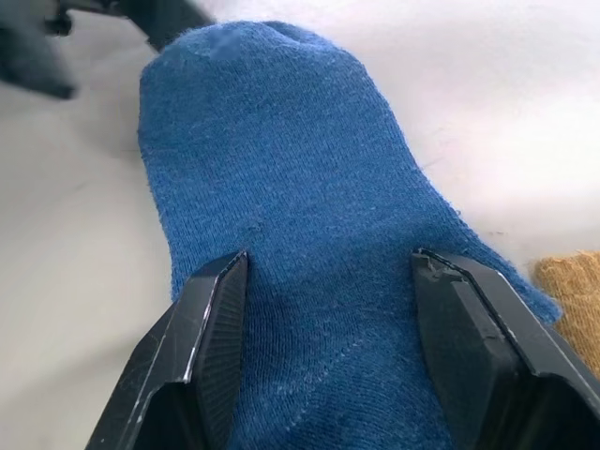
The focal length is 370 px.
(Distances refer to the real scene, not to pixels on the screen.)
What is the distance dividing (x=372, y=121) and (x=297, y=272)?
5.4cm

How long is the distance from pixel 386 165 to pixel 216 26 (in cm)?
7.5

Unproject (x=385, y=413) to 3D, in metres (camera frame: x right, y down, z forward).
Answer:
(0.020, 0.042, 0.081)

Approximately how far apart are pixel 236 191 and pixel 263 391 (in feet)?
0.18

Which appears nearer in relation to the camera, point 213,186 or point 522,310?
point 522,310

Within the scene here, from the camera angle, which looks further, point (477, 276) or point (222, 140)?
point (222, 140)

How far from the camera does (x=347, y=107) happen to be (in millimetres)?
116

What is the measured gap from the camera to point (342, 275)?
0.10 metres

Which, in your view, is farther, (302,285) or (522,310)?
(302,285)

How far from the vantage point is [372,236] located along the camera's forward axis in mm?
100

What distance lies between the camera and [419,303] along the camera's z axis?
0.295 ft

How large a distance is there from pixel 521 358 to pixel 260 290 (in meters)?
0.06

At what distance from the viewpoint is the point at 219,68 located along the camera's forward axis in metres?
0.12

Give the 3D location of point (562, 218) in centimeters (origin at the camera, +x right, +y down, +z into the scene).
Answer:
(8.6, -0.2, 11.6)

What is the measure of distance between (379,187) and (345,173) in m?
0.01

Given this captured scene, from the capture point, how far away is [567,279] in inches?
3.87

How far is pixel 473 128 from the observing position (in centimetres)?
14.0

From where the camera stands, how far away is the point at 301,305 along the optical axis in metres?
0.09

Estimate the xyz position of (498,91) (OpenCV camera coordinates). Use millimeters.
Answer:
(85, -56, 152)

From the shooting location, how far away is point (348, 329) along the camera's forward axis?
0.09 metres
